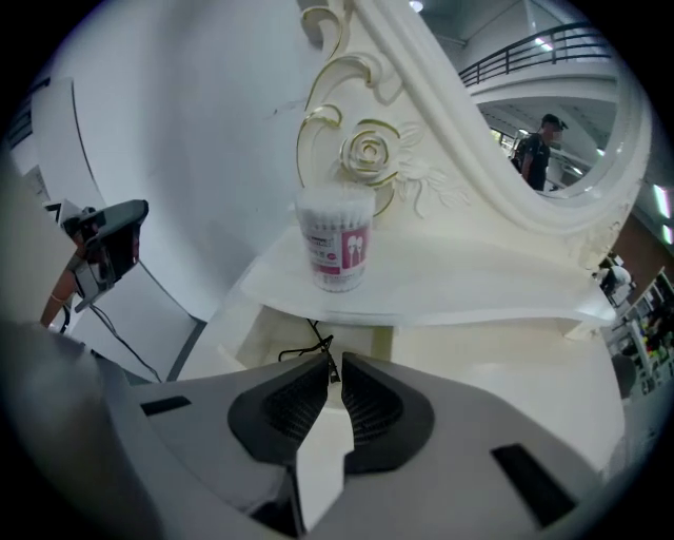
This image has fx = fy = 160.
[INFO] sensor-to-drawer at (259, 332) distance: 16 cm
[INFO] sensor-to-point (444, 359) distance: 17 cm
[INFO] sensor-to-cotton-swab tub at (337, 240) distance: 10 cm
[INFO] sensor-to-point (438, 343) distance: 19 cm
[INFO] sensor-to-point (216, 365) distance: 18 cm
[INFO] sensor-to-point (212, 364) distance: 18 cm
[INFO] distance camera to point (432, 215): 18 cm
